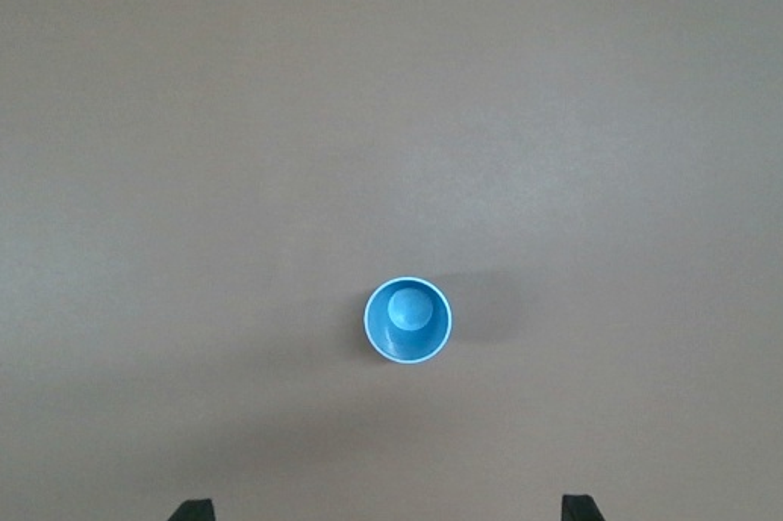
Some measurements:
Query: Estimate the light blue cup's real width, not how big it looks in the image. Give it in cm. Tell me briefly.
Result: To grasp the light blue cup, the gripper must open about 8.9 cm.
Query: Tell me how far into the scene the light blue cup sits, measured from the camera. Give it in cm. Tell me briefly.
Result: In camera coordinates, the light blue cup has a depth of 61.9 cm.
